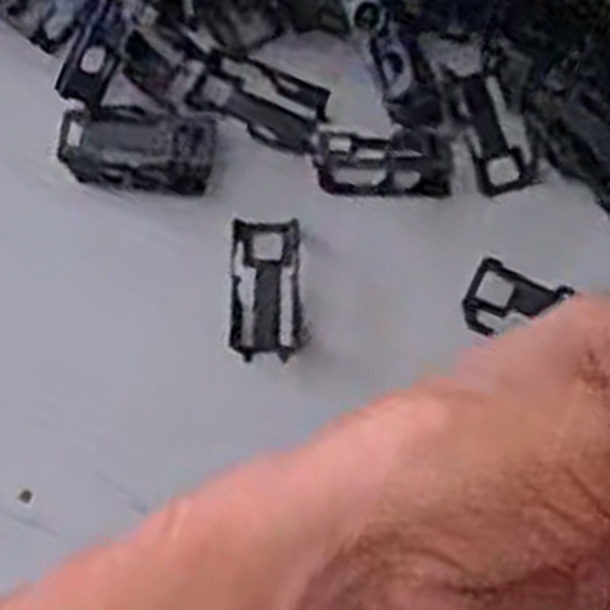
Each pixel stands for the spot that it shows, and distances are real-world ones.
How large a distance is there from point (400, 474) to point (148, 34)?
19.1 centimetres

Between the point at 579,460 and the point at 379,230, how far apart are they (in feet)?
0.460

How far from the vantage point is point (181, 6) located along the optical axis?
400mm

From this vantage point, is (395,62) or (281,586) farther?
(395,62)

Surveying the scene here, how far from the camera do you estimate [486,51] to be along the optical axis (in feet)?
1.274

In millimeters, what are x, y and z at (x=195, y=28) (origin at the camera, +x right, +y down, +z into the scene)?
(-32, -80, 400)

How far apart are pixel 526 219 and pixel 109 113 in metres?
0.123

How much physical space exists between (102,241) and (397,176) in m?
0.086

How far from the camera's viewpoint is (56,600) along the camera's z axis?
0.904ft

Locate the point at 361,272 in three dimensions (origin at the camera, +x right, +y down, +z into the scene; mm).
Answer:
(16, -9, 380)

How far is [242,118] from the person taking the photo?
39.7 centimetres

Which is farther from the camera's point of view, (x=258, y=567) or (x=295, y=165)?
(x=295, y=165)

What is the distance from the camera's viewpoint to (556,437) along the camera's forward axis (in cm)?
25.8

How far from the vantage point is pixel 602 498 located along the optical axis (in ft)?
0.864

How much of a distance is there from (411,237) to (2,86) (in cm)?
12.9

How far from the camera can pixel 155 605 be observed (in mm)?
265

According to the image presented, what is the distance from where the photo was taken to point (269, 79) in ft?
1.314

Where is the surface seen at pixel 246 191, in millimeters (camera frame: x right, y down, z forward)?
(-17, -32, 391)

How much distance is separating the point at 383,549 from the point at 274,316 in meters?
0.131

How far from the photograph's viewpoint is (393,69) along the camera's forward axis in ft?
1.266

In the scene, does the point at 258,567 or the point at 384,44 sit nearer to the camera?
the point at 258,567
